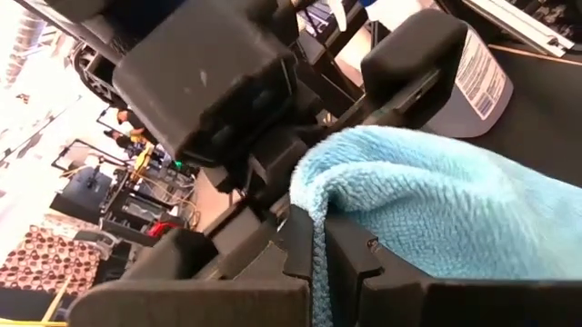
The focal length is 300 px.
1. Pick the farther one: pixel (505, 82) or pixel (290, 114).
pixel (505, 82)
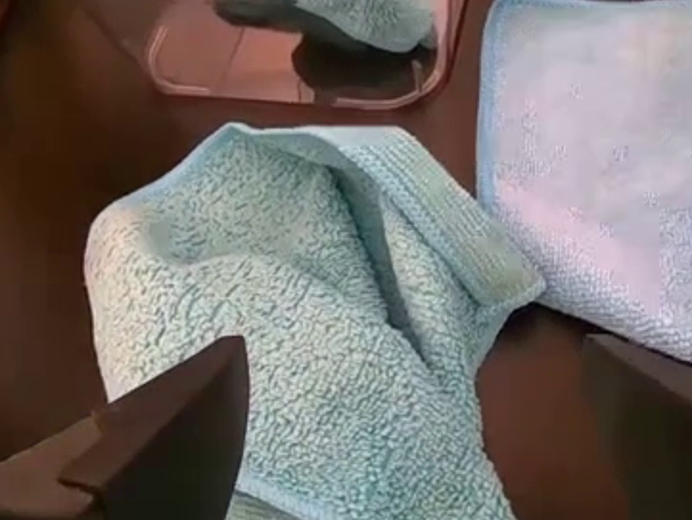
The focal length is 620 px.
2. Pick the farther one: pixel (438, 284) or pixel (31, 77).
pixel (31, 77)
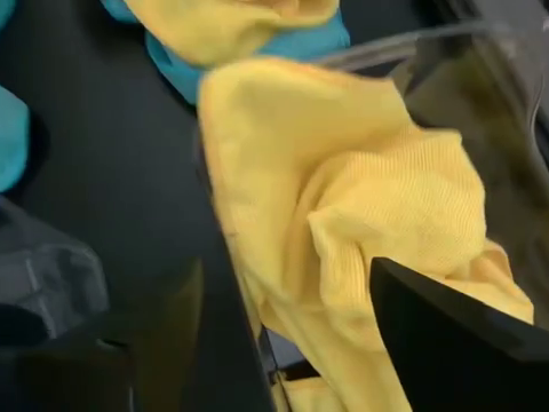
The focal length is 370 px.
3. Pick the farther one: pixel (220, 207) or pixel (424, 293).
pixel (220, 207)
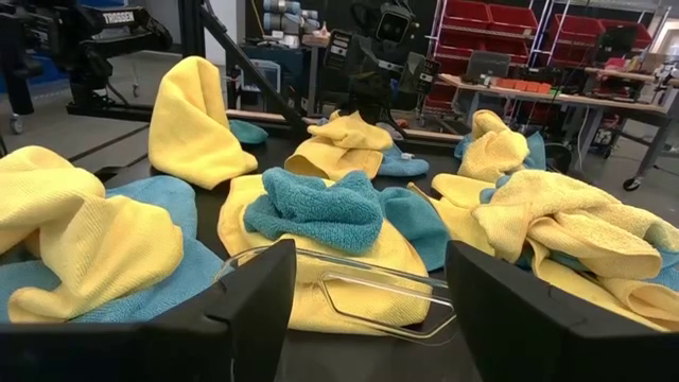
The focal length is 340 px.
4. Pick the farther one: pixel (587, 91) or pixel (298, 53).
pixel (587, 91)
